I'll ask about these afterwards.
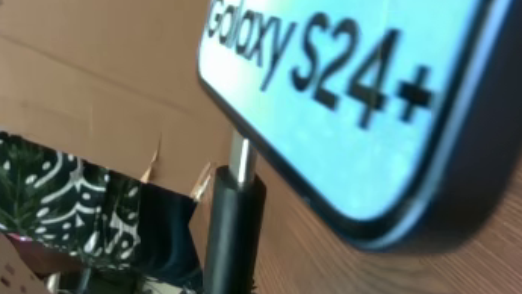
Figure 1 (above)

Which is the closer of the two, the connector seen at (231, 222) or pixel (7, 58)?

connector seen at (231, 222)

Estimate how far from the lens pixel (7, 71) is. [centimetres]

78.1

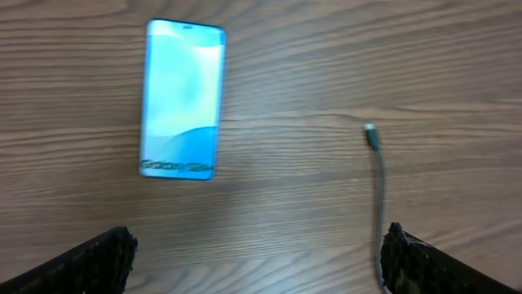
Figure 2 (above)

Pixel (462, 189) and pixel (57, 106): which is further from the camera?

pixel (462, 189)

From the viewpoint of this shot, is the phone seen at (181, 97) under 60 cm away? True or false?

True

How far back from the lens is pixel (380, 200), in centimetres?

32.2

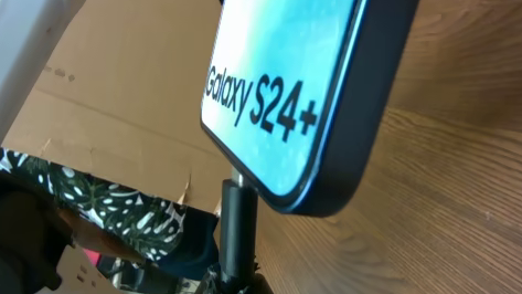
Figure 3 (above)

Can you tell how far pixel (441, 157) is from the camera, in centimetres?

37.0

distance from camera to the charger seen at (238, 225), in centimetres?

8.0

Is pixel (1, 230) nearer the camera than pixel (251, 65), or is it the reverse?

pixel (251, 65)

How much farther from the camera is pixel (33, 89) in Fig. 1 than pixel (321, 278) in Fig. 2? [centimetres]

48.2

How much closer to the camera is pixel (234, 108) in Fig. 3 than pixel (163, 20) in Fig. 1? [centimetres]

73.9

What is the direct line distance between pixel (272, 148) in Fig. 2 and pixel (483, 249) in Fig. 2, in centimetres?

32.4

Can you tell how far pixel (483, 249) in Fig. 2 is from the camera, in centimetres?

35.4

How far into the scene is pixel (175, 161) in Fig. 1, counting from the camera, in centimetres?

91.7

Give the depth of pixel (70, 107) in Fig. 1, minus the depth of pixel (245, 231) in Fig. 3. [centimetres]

74.7

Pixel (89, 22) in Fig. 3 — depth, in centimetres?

75.1

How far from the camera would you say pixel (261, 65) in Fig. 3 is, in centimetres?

6.9

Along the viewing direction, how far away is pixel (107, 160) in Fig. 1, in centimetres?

88.0

